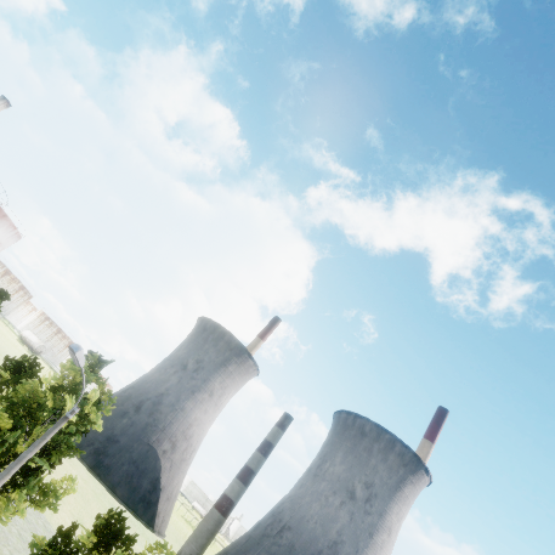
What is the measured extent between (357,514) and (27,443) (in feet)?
253

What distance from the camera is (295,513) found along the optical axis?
263 ft

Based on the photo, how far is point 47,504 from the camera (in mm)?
18414

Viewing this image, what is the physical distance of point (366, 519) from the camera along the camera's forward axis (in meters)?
78.8

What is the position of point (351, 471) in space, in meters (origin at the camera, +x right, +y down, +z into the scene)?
(15.15, 39.25, 83.71)

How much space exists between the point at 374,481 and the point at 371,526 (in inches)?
299

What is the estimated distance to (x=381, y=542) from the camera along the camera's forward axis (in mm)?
78980

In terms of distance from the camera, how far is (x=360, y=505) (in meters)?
79.8

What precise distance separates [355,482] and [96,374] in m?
75.2

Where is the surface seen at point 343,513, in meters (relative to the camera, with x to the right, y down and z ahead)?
(12.50, 44.49, 78.73)

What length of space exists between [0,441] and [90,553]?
5.51 meters

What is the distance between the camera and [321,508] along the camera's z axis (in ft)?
262

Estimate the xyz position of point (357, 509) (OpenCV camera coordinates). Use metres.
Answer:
(15.42, 44.16, 79.37)

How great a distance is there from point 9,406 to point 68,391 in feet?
7.75

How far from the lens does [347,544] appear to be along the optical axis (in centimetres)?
7567

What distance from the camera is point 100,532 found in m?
16.3

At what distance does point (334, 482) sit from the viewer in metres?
82.9
